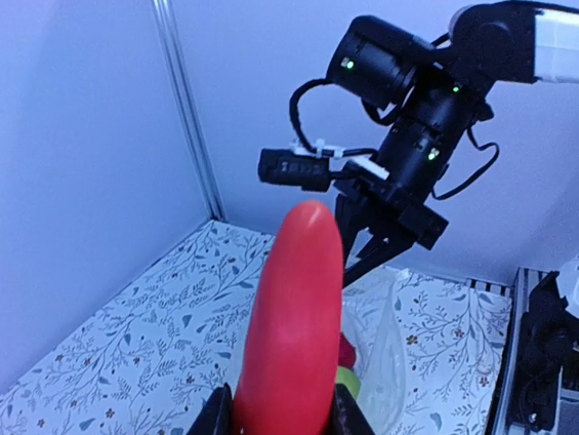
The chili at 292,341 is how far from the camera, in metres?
0.08 metres
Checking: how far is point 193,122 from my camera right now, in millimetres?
784 millimetres
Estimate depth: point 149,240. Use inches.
30 inches
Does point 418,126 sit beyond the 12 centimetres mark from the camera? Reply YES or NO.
YES
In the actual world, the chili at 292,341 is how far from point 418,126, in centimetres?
23 centimetres
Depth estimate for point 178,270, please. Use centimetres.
72 centimetres
